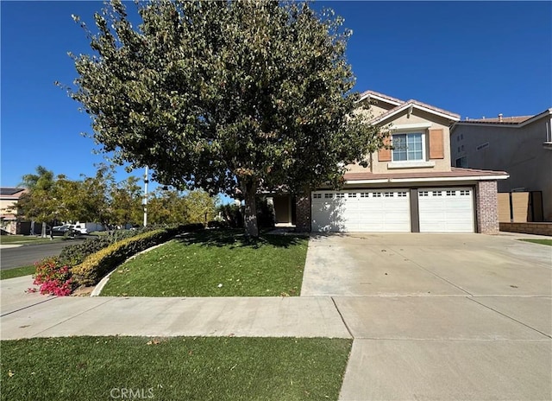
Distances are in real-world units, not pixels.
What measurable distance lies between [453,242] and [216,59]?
1089 cm

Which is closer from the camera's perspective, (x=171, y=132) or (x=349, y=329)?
(x=349, y=329)

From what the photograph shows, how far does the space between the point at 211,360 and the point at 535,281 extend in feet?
24.5

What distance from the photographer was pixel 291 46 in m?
8.48

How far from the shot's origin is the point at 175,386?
316 cm

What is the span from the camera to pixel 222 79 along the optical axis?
7.82 metres

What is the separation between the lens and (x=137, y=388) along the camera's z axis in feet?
10.4

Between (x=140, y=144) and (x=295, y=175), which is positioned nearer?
(x=140, y=144)

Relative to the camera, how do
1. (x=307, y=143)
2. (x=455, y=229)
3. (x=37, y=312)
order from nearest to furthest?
1. (x=37, y=312)
2. (x=307, y=143)
3. (x=455, y=229)

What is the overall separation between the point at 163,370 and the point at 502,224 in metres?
19.4

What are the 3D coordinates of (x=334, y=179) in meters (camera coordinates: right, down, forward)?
(2.06, -0.75, 11.41)

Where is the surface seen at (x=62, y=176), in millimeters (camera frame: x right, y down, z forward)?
(-17648, -1961, 26641)

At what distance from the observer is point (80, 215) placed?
74.5ft

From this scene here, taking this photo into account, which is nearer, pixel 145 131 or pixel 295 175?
pixel 145 131

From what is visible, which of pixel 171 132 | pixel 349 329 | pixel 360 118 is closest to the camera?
pixel 349 329

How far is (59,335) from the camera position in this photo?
4.69m

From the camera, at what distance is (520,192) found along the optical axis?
18594 millimetres

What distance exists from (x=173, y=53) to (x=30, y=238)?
34.9 m

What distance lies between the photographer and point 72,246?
938 cm

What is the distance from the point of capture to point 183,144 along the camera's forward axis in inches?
325

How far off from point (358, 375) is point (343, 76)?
8.30m

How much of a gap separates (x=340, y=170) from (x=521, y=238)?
886 centimetres

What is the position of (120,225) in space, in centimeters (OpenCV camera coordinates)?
(-1085, 171, 2245)
